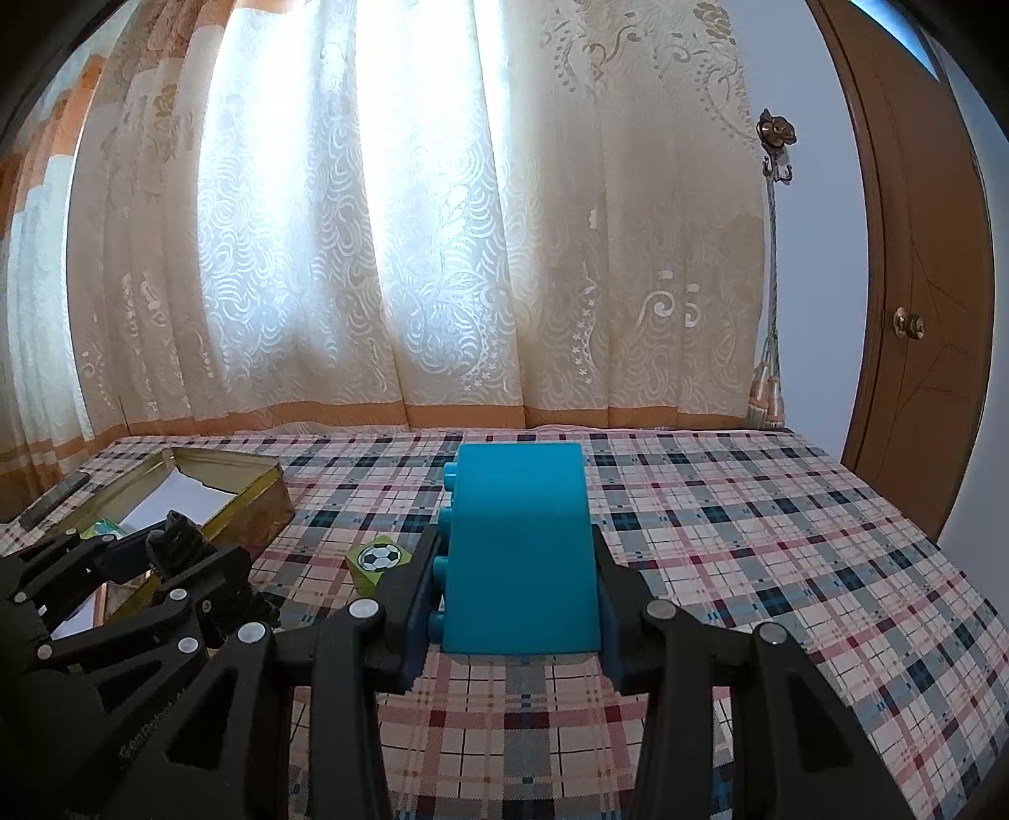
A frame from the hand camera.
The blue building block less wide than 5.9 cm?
Yes.
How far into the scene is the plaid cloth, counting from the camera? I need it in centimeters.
27.3 cm.
